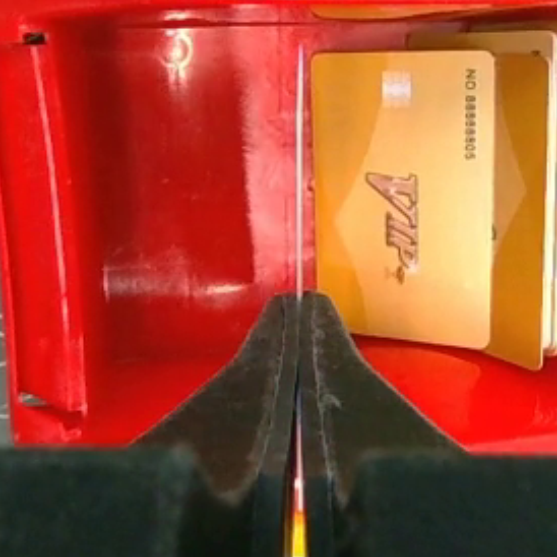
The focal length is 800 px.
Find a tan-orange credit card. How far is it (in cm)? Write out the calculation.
Location: (403, 127)
Edge pixels: (403, 51), (403, 338)
Size in the image = 338 - 51 = 287 px
Physical size: about 8.4 cm
Distance = focal length * physical size / size in the image = 800 * 8.4 / 287 = 23.4 cm
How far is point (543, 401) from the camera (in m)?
0.207
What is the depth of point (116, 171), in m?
0.230
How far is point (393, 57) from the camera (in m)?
0.224
